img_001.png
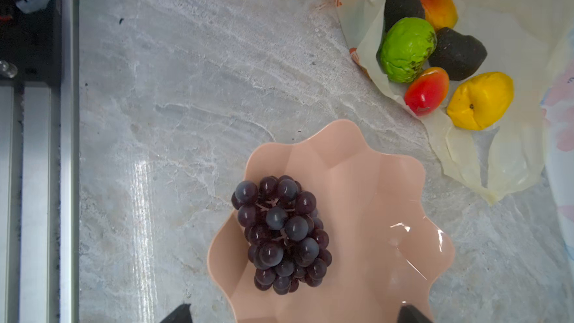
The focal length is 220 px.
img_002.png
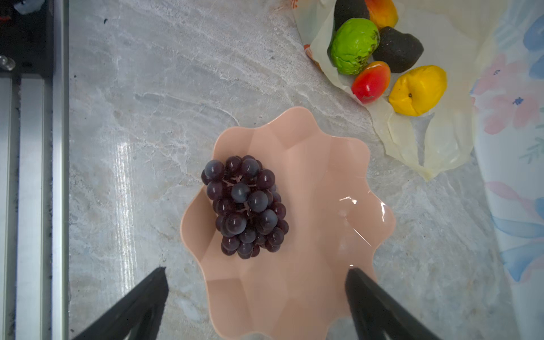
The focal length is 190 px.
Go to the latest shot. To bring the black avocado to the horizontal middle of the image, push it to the left.
